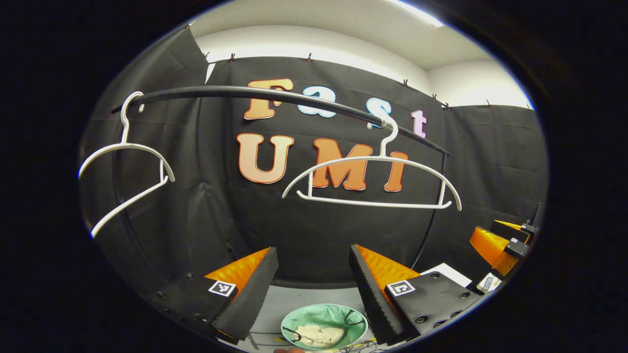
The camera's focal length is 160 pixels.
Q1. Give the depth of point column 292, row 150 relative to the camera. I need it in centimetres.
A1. 83.9

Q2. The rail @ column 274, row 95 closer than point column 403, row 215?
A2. yes

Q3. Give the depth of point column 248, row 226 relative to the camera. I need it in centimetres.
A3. 89.2

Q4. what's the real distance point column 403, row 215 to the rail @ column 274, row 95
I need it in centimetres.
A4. 100.2

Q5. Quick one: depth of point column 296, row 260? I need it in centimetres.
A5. 94.9

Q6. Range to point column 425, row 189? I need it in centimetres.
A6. 83.5

